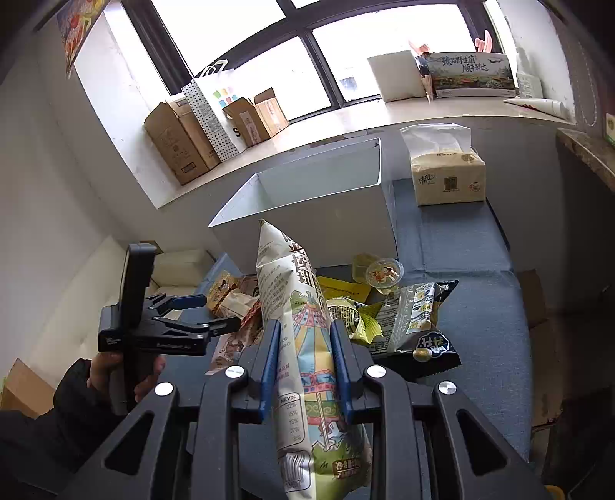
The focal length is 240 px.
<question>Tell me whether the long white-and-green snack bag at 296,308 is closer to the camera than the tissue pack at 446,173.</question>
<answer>Yep</answer>
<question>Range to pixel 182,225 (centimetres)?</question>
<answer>About 90.8 centimetres</answer>
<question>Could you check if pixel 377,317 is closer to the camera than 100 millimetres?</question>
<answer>Nope</answer>
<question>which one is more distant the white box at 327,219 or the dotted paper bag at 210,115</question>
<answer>The dotted paper bag</answer>
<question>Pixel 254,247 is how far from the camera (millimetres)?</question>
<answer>About 380 millimetres</answer>
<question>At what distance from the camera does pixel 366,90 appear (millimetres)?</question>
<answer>About 786 millimetres</answer>
